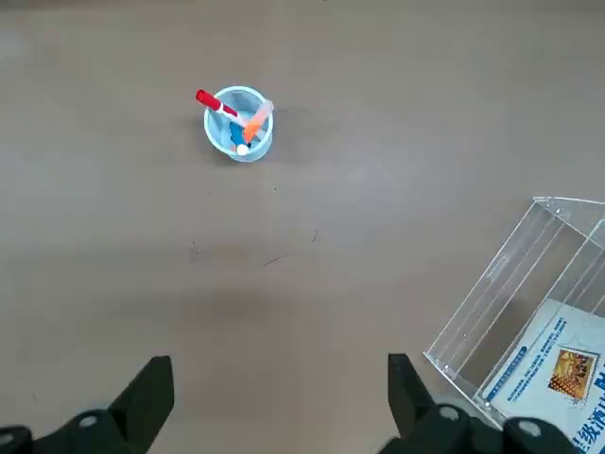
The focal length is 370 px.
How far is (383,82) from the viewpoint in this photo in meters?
0.575

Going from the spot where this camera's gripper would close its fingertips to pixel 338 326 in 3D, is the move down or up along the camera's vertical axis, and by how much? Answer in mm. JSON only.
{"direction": "down", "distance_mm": 105}

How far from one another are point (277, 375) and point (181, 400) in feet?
0.535

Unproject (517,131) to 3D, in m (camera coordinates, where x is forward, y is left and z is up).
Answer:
(0.583, -0.343, 0.155)

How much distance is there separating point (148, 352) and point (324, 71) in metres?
0.530

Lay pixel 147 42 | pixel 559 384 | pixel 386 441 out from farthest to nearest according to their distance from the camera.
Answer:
pixel 386 441
pixel 147 42
pixel 559 384

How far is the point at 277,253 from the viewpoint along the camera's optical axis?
586 millimetres

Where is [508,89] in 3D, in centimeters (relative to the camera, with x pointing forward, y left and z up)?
(57.9, -32.6, 22.2)

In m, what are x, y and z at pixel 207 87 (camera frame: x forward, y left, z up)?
(0.571, 0.151, 0.221)

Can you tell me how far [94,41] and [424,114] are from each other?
1.739 ft

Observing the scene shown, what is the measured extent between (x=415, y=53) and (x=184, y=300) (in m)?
0.537

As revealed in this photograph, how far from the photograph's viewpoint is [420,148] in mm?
581

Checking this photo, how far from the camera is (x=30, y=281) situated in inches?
22.88

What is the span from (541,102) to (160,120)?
0.606 m

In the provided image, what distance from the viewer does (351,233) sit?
23.09 inches

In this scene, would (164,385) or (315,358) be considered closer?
(164,385)

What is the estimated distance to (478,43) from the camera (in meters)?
0.574

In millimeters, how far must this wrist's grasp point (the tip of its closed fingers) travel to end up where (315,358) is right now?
469

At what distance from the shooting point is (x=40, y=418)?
1.946 feet

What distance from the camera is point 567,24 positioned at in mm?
575

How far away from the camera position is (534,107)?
58.1 cm

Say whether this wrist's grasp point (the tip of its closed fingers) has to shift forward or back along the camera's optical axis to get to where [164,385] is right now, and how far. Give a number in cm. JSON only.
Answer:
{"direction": "back", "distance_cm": 2.0}

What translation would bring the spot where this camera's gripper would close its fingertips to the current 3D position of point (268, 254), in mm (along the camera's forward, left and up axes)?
(430, 47, 13)

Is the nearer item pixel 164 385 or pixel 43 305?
pixel 164 385

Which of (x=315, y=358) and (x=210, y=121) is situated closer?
(x=210, y=121)

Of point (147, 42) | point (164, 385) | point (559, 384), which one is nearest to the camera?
point (164, 385)

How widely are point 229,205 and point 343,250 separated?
0.195m
